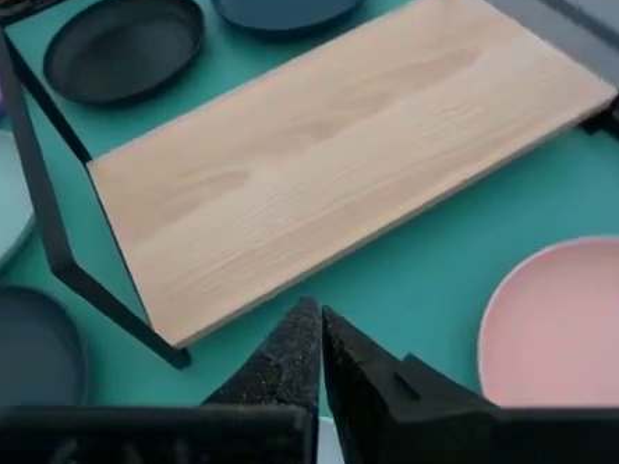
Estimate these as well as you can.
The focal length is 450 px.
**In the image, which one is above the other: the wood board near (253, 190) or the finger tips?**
The wood board near (253, 190)

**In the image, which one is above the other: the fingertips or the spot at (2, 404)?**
The fingertips

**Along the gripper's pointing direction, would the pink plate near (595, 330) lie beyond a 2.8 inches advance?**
Yes

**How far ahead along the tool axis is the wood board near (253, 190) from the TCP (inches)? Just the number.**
10.2

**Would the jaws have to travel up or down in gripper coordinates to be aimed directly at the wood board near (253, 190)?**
down

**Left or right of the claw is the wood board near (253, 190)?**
left

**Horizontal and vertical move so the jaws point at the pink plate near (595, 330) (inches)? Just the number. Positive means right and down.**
8.4, 4.5

